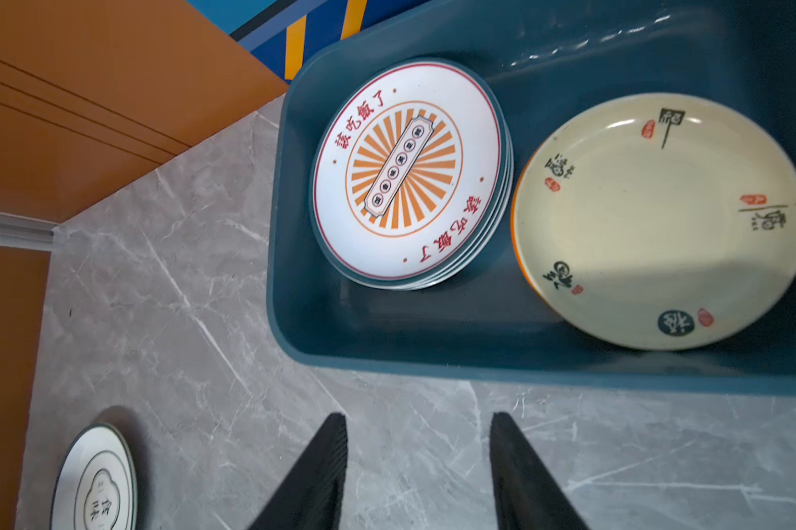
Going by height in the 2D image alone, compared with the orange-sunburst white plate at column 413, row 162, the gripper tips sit lower.
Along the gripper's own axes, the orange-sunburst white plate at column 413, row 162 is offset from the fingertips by 0.0cm right, 1.3cm up and 21.2cm forward.
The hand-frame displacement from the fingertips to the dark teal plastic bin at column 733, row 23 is 20.9cm right, 10.3cm up and 19.2cm forward.
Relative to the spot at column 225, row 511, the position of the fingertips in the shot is higher.
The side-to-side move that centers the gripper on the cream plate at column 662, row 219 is 16.1cm right.
